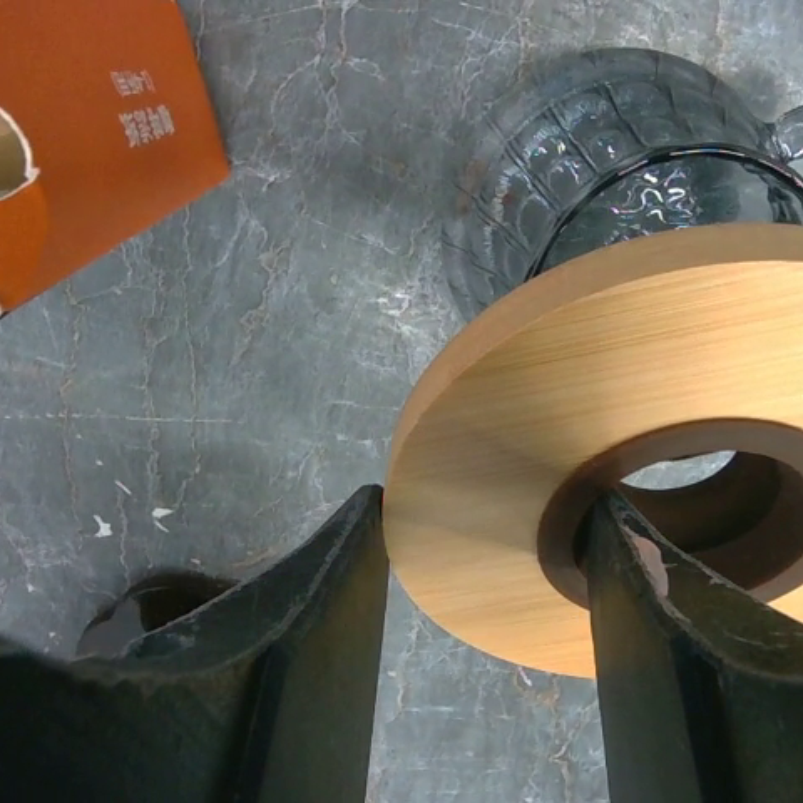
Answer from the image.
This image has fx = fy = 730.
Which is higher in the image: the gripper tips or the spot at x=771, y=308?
The spot at x=771, y=308
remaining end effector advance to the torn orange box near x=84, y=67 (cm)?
5.9 cm
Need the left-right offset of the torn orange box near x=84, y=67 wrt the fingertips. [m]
0.078 m left
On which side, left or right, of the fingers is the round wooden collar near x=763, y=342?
Right
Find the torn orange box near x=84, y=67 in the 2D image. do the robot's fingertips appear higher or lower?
Lower
